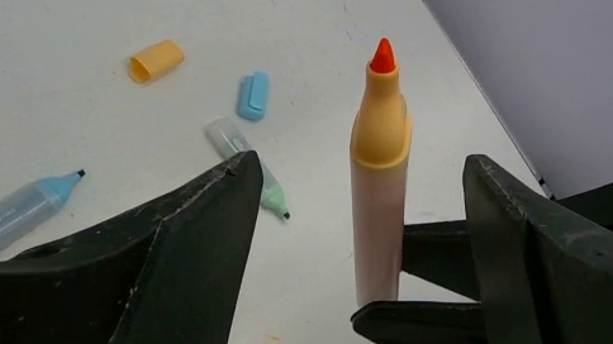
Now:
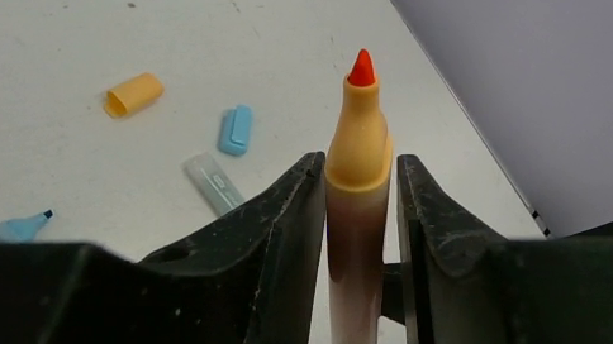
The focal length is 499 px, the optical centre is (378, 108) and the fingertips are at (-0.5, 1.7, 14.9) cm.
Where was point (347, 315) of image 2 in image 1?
[371, 273]
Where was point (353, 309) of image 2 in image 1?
[377, 267]
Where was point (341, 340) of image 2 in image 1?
[365, 295]
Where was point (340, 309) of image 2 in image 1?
[364, 267]
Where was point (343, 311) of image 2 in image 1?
[368, 270]
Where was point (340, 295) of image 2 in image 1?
[365, 256]
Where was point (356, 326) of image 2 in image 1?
[379, 282]
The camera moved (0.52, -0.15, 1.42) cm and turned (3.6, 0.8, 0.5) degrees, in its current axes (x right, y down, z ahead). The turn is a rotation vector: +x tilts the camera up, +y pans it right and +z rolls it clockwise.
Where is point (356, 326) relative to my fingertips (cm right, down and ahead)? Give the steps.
Same point in image 1: (379, 282)
Lens distortion: small
With the camera's turn undone = (379, 282) rotated by (-3.6, -0.8, -0.5) degrees = (374, 318)
Shift in x = 374 − 356 = 18 px
Pixels from centre = 374 − 378 = -4 px
Depth = (focal length × move right − pixels from centre × move ahead) / shift = (499 × 0.52 − (-4) × 1.42) / 18 = (259.48 − (-5.68)) / 18 = 265.16 / 18 = 14.7 cm
Right of the camera = (x − centre x) × depth / focal length = (356 − 378) × 14.7 / 499 = -0.6 cm
Down from the camera = (y − centre y) × depth / focal length = (326 − 108) × 14.7 / 499 = 6.4 cm
From the fingertips = (right, down, depth) − fingertips = (-0.6, 6.4, 14.7) − (-0.5, 1.7, 14.9) = (-0.1, 4.7, -0.2) cm
Is that point where the fingertips would close? no
